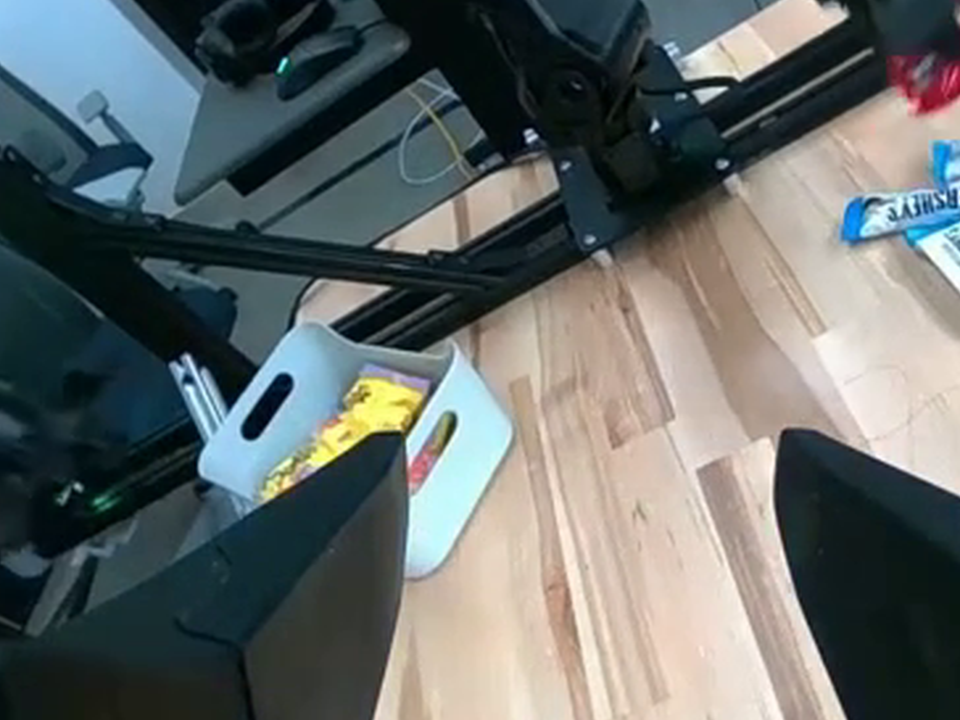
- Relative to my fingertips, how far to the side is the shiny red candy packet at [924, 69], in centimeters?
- About 17.8 cm right, I think.
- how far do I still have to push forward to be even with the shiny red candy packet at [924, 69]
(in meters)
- About 0.323 m along the axis.
